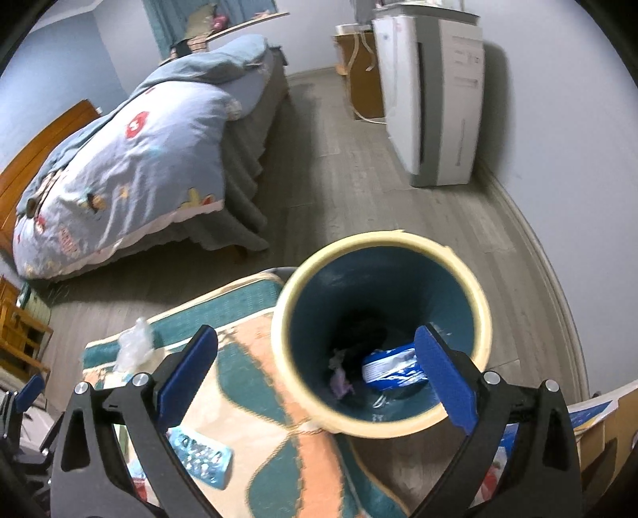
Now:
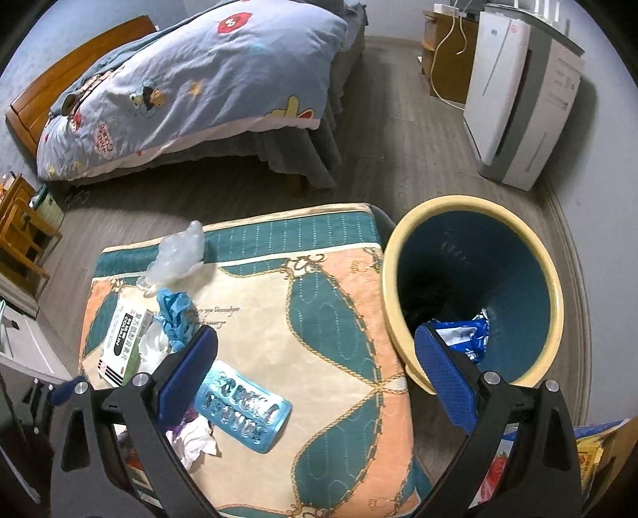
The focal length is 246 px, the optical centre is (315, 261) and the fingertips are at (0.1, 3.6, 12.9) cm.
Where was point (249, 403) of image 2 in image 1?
[201, 452]
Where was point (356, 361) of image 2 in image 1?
[272, 411]
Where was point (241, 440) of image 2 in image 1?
[203, 481]
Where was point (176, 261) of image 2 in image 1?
[133, 351]
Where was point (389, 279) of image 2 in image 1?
[278, 340]
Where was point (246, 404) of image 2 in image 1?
[199, 453]
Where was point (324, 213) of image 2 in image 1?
[232, 290]
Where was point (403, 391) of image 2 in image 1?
[315, 431]
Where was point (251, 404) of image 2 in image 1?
[203, 452]
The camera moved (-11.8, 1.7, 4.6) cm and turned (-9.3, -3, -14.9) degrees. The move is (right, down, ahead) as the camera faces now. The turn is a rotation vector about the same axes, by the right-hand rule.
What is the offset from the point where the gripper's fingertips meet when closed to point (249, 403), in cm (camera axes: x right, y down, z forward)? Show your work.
Same point in image 1: (201, 452)
Lens distortion: too large to triangulate
Depth ≈ 21.4 cm
Right of the camera ≈ -6.8 cm
Down from the camera ≈ 14.5 cm
From the fingertips = (right, down, depth) - fingertips = (-6.8, 14.5, 21.4) - (0.1, 3.6, 12.9) = (-6.9, 10.9, 8.5) cm
Is that point where the fingertips would close? no
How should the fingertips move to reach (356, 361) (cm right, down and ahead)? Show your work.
Same point in image 1: (272, 411)
Lens distortion: too large to triangulate
Depth ≈ 23.1 cm
Right of the camera ≈ 4.1 cm
Down from the camera ≈ 10.2 cm
From the fingertips = (right, down, depth) - fingertips = (4.1, 10.2, 23.1) - (0.1, 3.6, 12.9) = (4.0, 6.6, 10.2) cm
Is that point where the fingertips would close? no
